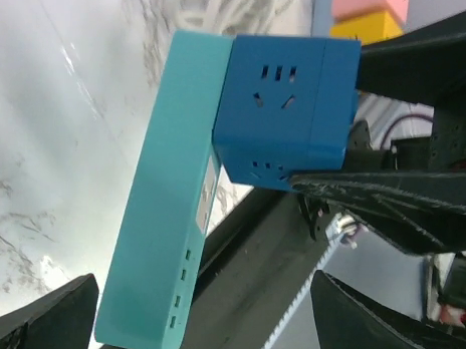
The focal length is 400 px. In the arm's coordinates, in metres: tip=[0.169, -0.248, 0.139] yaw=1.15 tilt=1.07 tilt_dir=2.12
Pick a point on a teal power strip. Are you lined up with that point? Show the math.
Teal power strip: pixel (146, 302)
Spot straight below the gripper: (159, 272)
Error right in the image ≈ -0.005 m
Error up in the image ≈ -0.012 m
Image right, in the arm's axes = (cos(yaw), sin(yaw)) = (cos(1.15), sin(1.15)) = (0.408, 0.913)
Image up, in the arm's axes = (-sin(yaw), cos(yaw)) = (-0.913, 0.408)
Move = error right × image right + error up × image up = -0.005 × (0.408, 0.913) + (-0.012) × (-0.913, 0.408) = (0.009, -0.009) m
New position = tip + move = (0.169, -0.248) + (0.009, -0.009) = (0.178, -0.257) m
Distance to move = √(0.009² + (-0.009)²) = 0.013 m
Lined up (within 0.02 m)? 0.013 < 0.02, so yes
